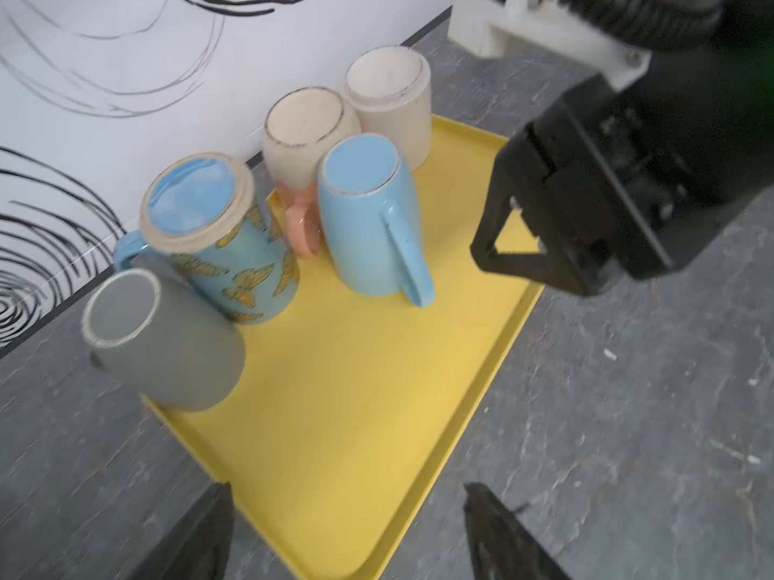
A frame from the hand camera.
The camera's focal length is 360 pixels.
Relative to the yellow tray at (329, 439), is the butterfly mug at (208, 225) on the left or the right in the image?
left

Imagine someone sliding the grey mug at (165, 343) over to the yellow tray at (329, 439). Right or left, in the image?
right

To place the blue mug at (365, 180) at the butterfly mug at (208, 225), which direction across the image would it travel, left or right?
left

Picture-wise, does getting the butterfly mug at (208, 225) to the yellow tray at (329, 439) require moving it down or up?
down

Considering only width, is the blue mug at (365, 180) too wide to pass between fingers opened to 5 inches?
no

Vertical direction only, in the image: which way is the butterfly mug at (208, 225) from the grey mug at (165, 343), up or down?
up

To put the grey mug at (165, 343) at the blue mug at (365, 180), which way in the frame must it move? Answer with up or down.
up

